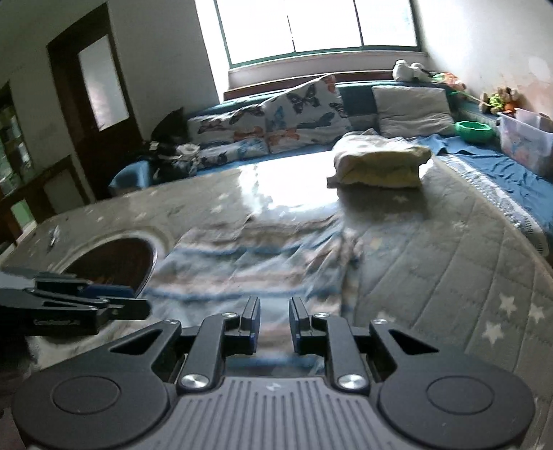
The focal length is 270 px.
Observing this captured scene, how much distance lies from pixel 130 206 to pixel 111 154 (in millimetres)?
2381

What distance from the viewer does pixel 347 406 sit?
0.151 ft

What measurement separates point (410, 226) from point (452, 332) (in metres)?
0.155

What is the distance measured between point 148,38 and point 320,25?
5.392ft

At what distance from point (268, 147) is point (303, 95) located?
45.1 cm

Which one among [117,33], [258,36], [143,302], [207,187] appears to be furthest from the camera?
[258,36]

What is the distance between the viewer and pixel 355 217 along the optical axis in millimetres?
335

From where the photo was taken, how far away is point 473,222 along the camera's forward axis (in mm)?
276

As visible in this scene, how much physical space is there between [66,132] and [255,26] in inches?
86.61

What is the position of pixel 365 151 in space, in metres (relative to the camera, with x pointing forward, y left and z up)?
(0.384, -0.135, 0.113)

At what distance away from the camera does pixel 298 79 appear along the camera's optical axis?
2100 millimetres

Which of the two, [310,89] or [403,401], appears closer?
[403,401]

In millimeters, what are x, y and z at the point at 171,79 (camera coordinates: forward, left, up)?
(1838, 845, 1194)

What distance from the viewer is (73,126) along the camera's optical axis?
2.053 m

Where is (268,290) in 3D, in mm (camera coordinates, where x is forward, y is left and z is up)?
(217, 7, -54)

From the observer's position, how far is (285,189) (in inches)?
17.46

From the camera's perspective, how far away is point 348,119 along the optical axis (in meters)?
1.786

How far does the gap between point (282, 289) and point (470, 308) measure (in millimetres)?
171

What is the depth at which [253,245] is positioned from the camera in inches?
10.94

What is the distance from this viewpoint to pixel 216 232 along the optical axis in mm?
317

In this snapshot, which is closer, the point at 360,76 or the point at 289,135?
the point at 289,135

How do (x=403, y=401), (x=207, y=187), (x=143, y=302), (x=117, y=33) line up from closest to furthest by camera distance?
(x=403, y=401), (x=143, y=302), (x=207, y=187), (x=117, y=33)
